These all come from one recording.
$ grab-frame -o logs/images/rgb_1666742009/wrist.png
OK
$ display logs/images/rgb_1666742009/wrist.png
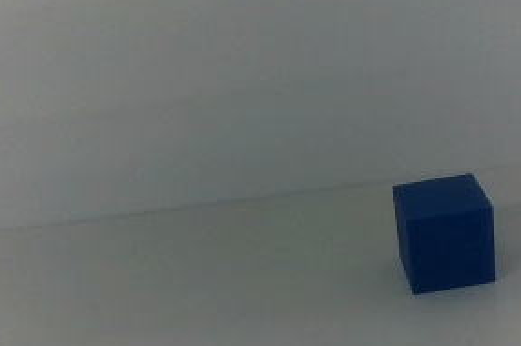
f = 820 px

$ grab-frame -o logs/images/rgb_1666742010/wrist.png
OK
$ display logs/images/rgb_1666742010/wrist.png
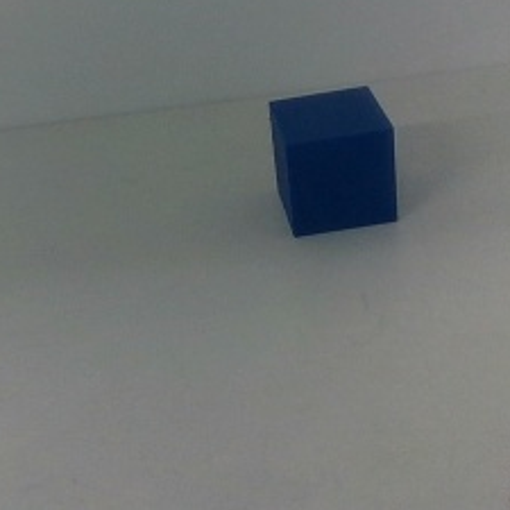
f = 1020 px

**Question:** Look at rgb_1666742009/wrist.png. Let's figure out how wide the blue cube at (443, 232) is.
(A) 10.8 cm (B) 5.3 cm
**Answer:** B

